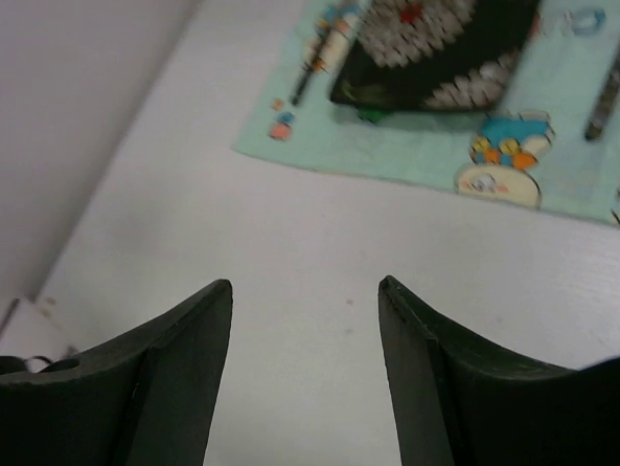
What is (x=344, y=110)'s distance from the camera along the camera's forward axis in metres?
0.475

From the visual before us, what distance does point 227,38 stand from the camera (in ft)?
2.195

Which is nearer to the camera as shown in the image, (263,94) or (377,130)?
(377,130)

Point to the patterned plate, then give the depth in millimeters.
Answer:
[431,30], 442 millimeters

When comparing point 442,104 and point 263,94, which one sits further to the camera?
point 263,94

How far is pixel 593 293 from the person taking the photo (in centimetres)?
28.7

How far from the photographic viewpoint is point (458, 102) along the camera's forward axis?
0.384 metres

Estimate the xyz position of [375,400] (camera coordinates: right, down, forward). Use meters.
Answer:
(0.054, 0.138, 0.339)

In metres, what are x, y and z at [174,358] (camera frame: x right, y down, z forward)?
(-0.030, 0.027, 0.091)

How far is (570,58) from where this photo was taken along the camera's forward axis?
35.6cm

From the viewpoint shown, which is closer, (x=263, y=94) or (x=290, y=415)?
(x=290, y=415)

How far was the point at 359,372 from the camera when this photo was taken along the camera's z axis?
14.01 inches

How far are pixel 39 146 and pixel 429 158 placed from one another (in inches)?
23.52

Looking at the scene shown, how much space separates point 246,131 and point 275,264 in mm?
207

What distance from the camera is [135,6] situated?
69.7 centimetres

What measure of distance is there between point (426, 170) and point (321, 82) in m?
0.200

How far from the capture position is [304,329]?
0.399m

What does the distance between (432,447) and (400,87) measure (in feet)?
1.350

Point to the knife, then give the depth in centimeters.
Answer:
(612,76), 32.9 centimeters
